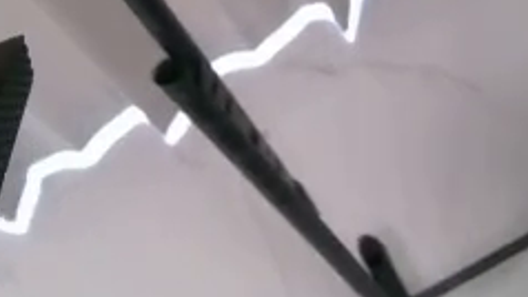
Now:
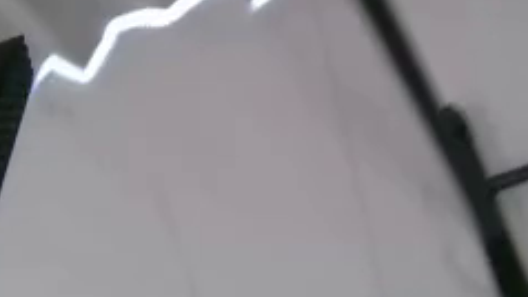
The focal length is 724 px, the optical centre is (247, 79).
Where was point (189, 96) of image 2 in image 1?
[124, 242]
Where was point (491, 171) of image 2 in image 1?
[412, 290]
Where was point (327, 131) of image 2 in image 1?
[260, 265]
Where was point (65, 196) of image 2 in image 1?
out of view
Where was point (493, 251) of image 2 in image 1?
out of view
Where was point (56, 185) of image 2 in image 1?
out of view
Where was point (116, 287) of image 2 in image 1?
out of view
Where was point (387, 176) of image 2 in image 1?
out of view
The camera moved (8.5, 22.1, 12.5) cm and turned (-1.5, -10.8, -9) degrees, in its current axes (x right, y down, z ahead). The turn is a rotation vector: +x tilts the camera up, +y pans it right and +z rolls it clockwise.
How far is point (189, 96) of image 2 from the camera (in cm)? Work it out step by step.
Same point in image 1: (124, 242)
Lens distortion: small
With the camera's turn undone = (124, 242) rotated by (1.5, 10.8, 9) degrees = (239, 209)
Shift in y = 209 - 96 = 113 px
Pixels from centre = 209 - 79 = 130 px
Depth = (focal length × move down - pixels from centre × move ahead) / shift = (724 × 22.1 - 130 × 12.5) / 113 = (16000.4 - 1625) / 113 = 14375.4 / 113 = 127.2 cm
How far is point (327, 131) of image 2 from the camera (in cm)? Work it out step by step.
Same point in image 1: (260, 265)
Lens distortion: small
With the camera's turn undone = (260, 265) rotated by (1.5, 10.8, 9) degrees = (369, 259)
Shift in y = 259 - 131 = 128 px
Pixels from centre = 259 - 79 = 180 px
Depth = (focal length × move down - pixels from centre × move ahead) / shift = (724 × 22.1 - 180 × 12.5) / 128 = (16000.4 - 2250) / 128 = 13750.4 / 128 = 107.4 cm
